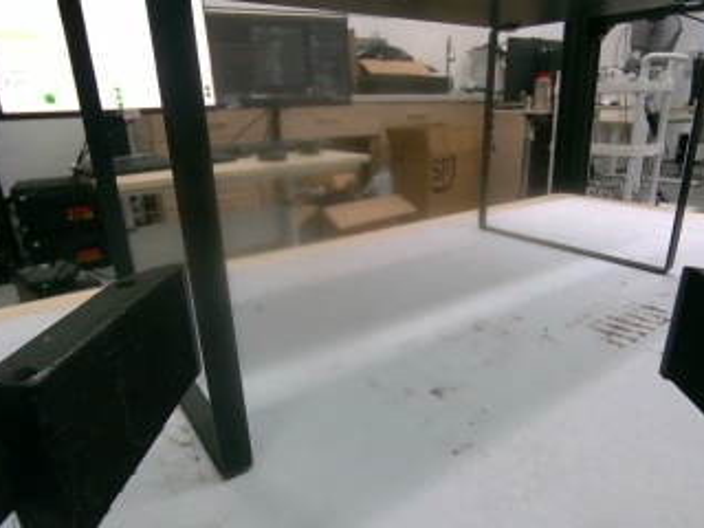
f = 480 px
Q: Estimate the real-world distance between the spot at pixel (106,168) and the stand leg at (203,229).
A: They're about 20 centimeters apart.
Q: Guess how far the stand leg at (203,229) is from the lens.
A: About 15 centimeters from the camera.
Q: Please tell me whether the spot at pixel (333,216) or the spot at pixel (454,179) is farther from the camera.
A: The spot at pixel (454,179) is more distant.
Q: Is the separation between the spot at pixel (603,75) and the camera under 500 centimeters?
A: Yes
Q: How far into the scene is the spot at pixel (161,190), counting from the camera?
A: It's 125 centimeters away.
